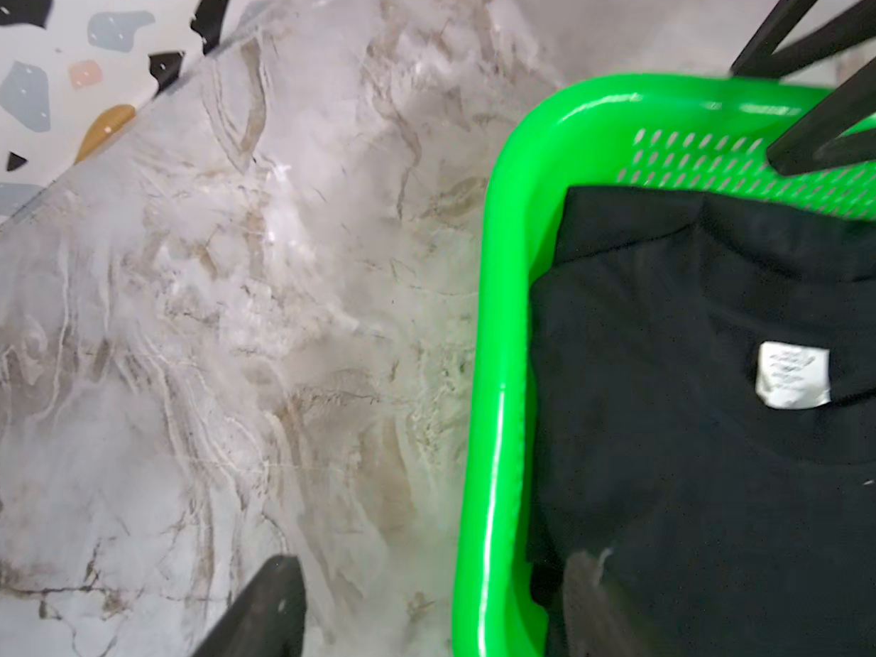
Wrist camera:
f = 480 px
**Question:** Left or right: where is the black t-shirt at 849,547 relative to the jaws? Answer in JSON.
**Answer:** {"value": "right"}

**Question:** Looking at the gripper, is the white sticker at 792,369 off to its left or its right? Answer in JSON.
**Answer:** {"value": "right"}

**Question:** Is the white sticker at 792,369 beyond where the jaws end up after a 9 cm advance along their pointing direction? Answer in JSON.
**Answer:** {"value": true}

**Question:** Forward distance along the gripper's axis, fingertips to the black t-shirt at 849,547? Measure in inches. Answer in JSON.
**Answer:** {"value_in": 3}

